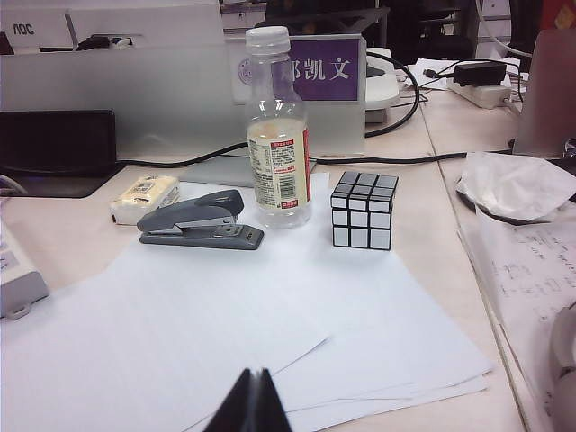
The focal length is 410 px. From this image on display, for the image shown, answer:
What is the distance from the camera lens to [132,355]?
318 millimetres

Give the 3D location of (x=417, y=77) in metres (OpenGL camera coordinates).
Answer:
(0.287, 0.317, -0.952)

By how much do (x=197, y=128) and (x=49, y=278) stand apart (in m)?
0.318

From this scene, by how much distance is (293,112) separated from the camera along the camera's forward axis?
16.02 inches

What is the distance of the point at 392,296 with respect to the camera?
351 millimetres

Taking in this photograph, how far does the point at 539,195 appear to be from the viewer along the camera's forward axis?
1.349 feet

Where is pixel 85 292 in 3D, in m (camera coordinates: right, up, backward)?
(-0.195, -0.073, -0.388)

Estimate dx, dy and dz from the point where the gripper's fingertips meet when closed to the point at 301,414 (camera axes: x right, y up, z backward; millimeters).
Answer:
(14, -92, -169)

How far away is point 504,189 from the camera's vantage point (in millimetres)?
443

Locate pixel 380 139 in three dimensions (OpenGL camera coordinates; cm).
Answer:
(14.2, 12.3, -66.6)

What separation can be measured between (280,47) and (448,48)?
3.124m

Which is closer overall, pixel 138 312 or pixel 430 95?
pixel 138 312

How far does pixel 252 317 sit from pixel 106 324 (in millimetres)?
124

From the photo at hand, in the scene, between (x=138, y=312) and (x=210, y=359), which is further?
(x=138, y=312)

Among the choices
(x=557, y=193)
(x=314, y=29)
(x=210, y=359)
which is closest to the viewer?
(x=210, y=359)

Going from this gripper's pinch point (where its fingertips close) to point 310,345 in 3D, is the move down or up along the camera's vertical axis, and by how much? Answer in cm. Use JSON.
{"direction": "down", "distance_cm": 6.2}

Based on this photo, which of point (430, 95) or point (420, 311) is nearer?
point (420, 311)

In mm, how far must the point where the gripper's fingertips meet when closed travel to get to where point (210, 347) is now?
238

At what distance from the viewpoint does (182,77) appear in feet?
1.966

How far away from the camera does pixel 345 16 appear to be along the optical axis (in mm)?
780

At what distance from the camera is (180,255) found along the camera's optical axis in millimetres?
428

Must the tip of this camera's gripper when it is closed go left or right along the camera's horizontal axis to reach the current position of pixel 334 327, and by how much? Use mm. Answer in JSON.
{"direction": "right", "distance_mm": 42}

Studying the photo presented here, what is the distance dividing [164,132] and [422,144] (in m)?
0.408

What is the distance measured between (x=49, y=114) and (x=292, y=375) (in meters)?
0.590

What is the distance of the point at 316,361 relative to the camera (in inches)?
11.78

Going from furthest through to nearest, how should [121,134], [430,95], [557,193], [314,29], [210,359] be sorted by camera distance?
[430,95] → [314,29] → [121,134] → [557,193] → [210,359]

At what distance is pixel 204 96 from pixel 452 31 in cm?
334.0
